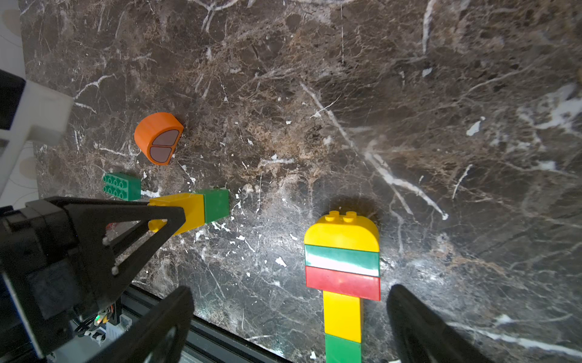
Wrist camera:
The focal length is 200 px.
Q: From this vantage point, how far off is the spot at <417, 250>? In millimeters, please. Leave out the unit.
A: 178
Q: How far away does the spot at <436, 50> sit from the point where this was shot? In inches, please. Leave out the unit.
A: 6.3
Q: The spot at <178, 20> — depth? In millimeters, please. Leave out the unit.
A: 268
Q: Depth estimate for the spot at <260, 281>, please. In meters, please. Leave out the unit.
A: 0.251
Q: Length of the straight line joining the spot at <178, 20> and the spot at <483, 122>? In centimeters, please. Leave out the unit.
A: 35.1
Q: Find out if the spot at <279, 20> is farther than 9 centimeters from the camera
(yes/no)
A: yes
